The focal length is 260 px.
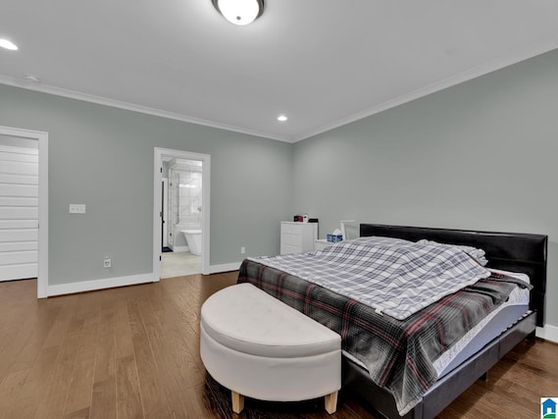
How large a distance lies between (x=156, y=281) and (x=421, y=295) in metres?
3.68

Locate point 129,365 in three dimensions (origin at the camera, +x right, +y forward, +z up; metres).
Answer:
(-1.08, 1.90, -1.14)

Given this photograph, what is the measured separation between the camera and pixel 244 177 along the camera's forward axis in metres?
4.86

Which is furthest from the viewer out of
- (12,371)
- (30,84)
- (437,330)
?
(30,84)

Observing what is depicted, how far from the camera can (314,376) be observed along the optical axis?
1378 millimetres

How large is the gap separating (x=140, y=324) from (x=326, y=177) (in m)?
3.48

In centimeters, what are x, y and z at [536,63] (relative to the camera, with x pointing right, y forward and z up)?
(236, 233, 134)

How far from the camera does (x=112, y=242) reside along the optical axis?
12.2ft

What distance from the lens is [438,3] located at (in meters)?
1.83

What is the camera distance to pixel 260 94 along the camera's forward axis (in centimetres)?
335

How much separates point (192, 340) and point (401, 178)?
3089mm

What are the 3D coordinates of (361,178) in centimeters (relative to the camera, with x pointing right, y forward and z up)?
(128, 399, 49)

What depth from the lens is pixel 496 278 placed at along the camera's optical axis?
215cm

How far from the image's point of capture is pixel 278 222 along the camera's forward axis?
17.4 ft

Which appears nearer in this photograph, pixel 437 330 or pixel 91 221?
pixel 437 330

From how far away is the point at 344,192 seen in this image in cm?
427

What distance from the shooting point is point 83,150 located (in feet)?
11.5

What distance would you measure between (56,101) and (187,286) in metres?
2.95

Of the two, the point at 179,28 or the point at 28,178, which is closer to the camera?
the point at 179,28

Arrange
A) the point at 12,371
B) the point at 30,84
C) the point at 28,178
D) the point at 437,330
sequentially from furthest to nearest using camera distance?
the point at 28,178 > the point at 30,84 > the point at 12,371 > the point at 437,330

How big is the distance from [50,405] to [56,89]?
3.50m

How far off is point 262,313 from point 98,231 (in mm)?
3087

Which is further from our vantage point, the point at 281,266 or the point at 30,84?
the point at 30,84
